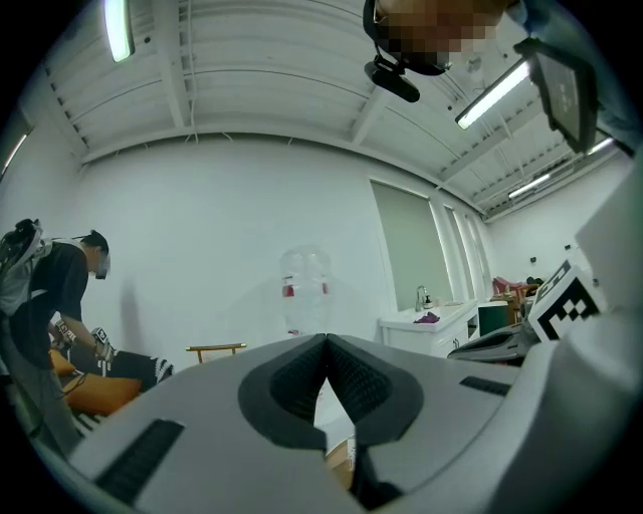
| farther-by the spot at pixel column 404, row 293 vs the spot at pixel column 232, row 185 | 32 centimeters |
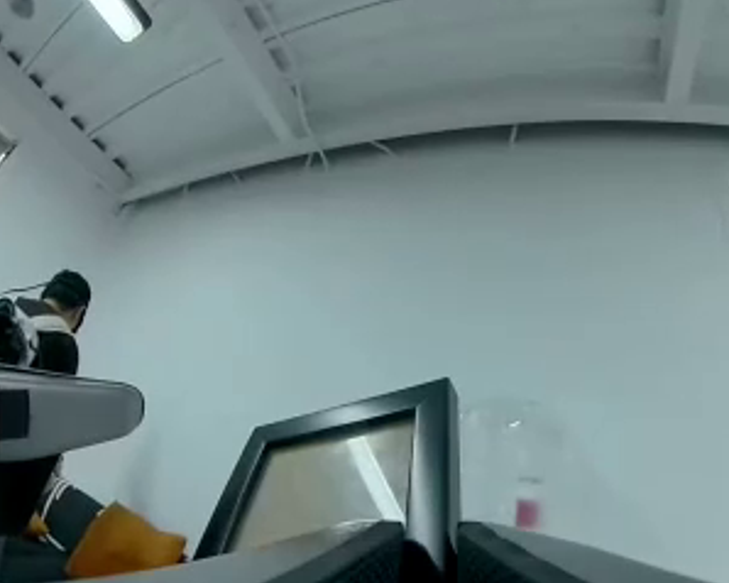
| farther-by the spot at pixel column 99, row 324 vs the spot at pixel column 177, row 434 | 84 centimeters |
